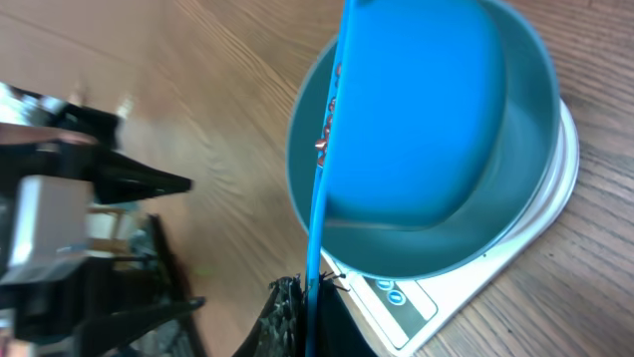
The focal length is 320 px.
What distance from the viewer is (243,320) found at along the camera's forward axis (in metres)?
0.41

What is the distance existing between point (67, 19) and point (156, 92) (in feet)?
0.88

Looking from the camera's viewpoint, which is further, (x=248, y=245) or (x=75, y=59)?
(x=75, y=59)

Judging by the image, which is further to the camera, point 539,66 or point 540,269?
point 540,269

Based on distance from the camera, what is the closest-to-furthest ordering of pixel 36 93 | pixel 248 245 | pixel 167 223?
pixel 248 245 < pixel 167 223 < pixel 36 93

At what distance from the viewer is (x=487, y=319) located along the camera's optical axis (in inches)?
8.98

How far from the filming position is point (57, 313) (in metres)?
0.19

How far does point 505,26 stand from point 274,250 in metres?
0.32

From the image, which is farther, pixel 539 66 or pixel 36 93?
pixel 36 93

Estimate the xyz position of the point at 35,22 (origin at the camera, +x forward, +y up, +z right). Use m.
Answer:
(0.709, 0.348, -0.629)

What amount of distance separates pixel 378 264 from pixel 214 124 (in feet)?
1.38

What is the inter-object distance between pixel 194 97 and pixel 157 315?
1.558 ft

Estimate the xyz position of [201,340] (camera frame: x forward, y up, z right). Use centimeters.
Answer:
(46.1, -23.3, -16.6)

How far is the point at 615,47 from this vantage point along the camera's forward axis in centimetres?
20.4

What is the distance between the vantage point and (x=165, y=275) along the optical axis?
1.706 feet

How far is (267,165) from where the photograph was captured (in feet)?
1.38

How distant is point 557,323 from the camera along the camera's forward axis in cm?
20.3

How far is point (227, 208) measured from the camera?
467 millimetres

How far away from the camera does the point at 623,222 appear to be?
0.19 m

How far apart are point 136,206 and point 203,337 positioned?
379mm

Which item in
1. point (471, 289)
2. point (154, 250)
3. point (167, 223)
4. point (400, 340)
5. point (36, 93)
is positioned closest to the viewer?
point (471, 289)

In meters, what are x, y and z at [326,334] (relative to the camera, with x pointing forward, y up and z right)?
(0.062, -0.030, 0.002)

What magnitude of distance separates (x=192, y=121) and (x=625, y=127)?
1.887 feet
